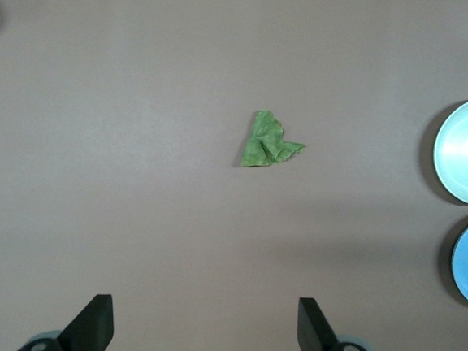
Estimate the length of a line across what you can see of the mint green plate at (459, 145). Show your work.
Physical size ~ 16.2 cm
Edges: (458, 108), (458, 198)
Size in the image = 198 - 108 = 90 px
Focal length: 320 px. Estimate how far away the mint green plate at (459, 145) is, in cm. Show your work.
Distance = focal length * physical size / size in the image = 320 * 16.2 / 90 = 57.6 cm
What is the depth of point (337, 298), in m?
0.616
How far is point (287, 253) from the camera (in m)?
0.614
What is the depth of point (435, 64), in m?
0.576
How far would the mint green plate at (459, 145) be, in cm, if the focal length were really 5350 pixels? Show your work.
Distance = focal length * physical size / size in the image = 5350 * 16.2 / 90 = 963.0 cm
